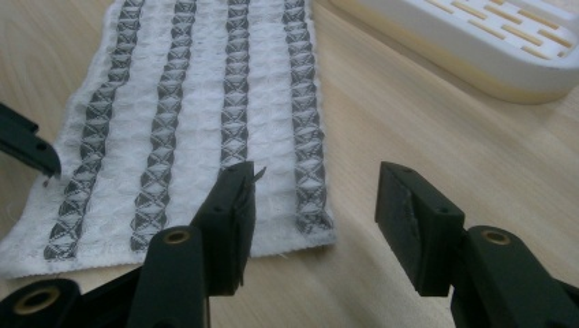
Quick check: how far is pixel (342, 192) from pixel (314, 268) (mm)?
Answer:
37 mm.
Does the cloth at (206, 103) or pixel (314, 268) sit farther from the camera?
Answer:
The cloth at (206, 103).
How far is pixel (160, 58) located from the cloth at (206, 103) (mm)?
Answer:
48 mm.
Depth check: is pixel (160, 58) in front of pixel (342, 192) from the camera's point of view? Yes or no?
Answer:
No.
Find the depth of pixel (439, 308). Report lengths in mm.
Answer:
114 mm.
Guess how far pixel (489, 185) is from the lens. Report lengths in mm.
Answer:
136 mm.
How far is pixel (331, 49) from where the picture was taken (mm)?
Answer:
181 mm.
